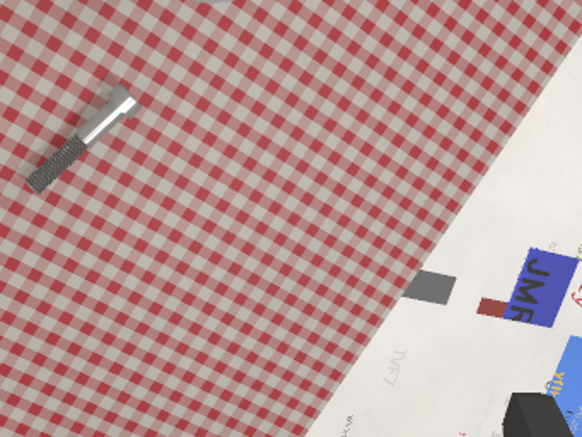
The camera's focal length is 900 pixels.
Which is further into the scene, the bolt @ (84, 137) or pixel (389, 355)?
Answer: pixel (389, 355)
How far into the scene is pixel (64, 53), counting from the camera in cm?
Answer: 31.1
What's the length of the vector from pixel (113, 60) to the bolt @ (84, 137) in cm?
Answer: 3.0
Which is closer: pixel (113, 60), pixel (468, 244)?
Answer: pixel (113, 60)
